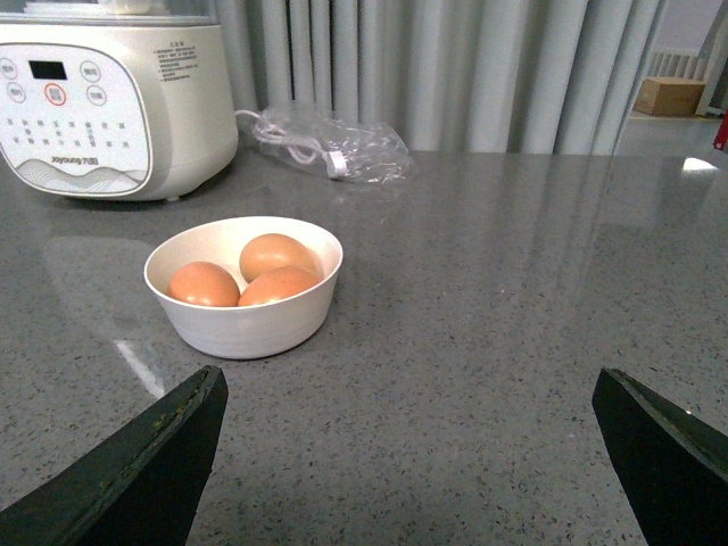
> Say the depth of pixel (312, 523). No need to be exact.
Estimated at 0.18 m.
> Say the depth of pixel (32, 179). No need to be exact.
Estimated at 0.43 m.
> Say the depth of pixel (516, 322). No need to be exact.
Estimated at 0.30 m.
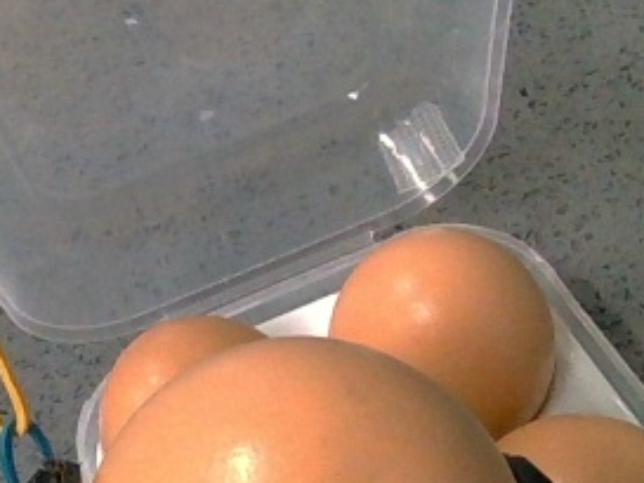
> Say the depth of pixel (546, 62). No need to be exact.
Estimated at 0.29 m.
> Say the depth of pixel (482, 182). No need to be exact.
Estimated at 0.26 m.
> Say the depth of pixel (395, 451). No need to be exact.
Estimated at 0.08 m.
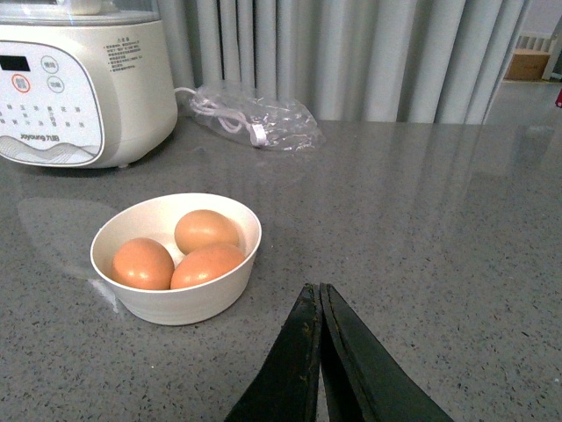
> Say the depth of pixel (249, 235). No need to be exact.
Estimated at 0.28 m.
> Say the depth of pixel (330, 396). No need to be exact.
Estimated at 0.08 m.
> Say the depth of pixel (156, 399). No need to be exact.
Estimated at 0.20 m.
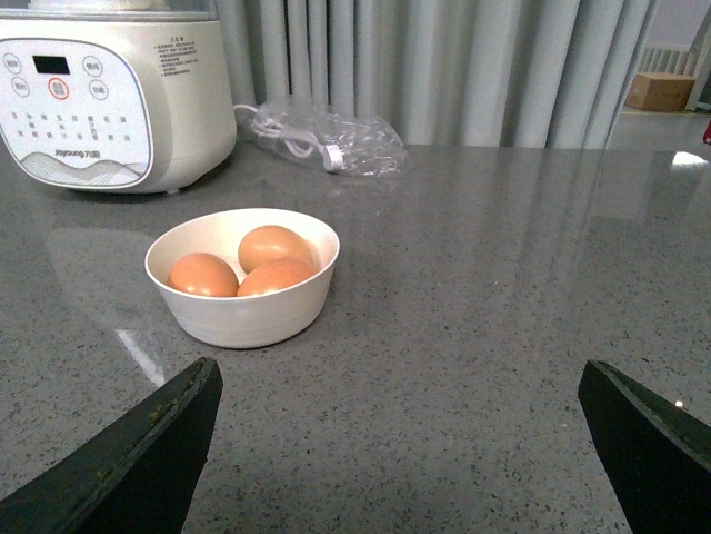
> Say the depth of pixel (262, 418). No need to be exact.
Estimated at 0.22 m.
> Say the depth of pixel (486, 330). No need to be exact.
Estimated at 0.29 m.
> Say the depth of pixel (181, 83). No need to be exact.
Estimated at 0.42 m.
